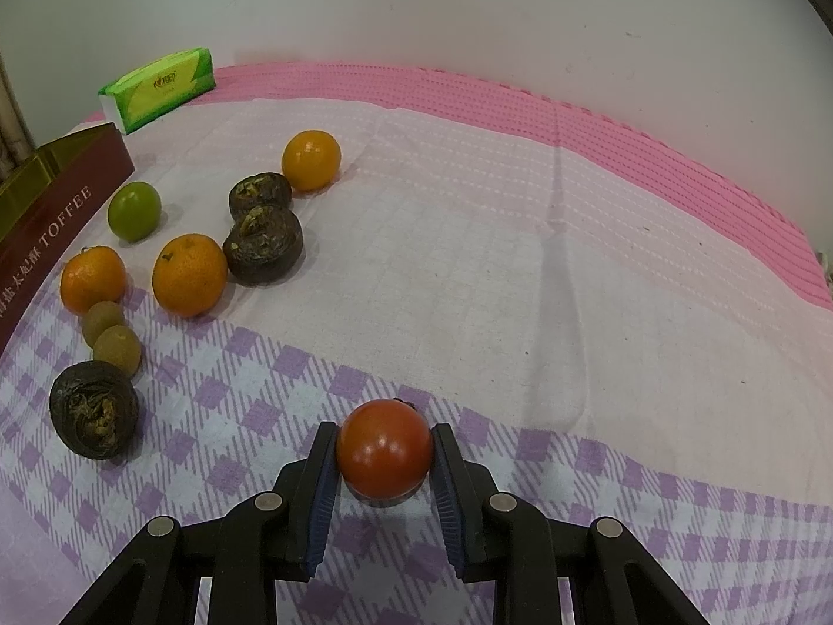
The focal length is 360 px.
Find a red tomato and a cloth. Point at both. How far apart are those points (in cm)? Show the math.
Red tomato: pixel (385, 444), depth ≈ 10.1 cm
Cloth: pixel (624, 335), depth ≈ 15.4 cm
Difference in the image plane ≈ 12.5 cm
Depth difference = 15.4 − 10.1 = 5.3 cm
Straight-line distance = √(difference in the image plane² + depth difference²) = √(12.5² + 5.3²) = 13.6 cm
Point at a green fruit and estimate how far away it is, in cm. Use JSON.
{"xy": [134, 213], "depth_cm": 17.0}
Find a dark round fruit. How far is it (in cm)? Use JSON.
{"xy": [94, 404], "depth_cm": 10.1}
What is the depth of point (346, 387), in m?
0.140
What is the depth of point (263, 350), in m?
0.148
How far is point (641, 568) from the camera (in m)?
0.048
